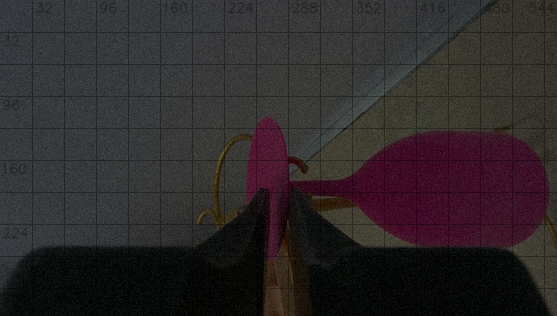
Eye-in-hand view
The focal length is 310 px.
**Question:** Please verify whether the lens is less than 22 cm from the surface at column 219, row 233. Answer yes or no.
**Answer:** Yes.

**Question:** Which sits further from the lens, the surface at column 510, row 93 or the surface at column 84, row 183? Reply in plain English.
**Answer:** Of the two, the surface at column 84, row 183 and the surface at column 510, row 93, the farther is the surface at column 84, row 183.

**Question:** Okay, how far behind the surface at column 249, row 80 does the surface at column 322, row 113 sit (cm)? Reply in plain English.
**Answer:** The front-to-back separation from the surface at column 249, row 80 back to the surface at column 322, row 113 is 14.3 cm.

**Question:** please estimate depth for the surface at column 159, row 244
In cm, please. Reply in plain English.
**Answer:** From where the picture was taken, the surface at column 159, row 244 is about 101.8 cm away.

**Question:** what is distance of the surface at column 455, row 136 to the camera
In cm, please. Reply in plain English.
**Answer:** From the lens, the surface at column 455, row 136 is about 16.6 cm away.

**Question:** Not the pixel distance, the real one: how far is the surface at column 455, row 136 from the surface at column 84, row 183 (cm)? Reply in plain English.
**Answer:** A string stretched from the surface at column 455, row 136 to the surface at column 84, row 183 would measure 55.9 cm.

